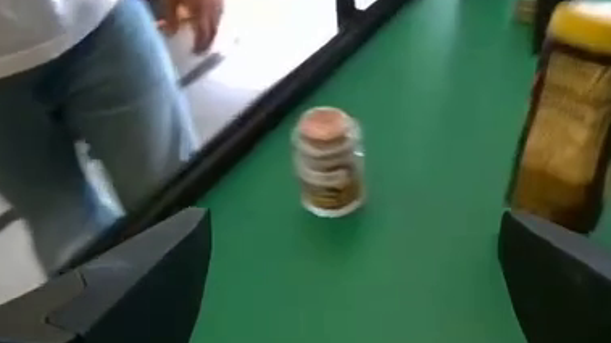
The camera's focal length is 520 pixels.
1. To centre the yellow-lidded spice jar at (x=606, y=37) in the next shot, should the wrist yaw right or left?
Right
2. Seen through the front of a slide of this image, which side holds the yellow-lidded spice jar at (x=606, y=37), right or left?
Right
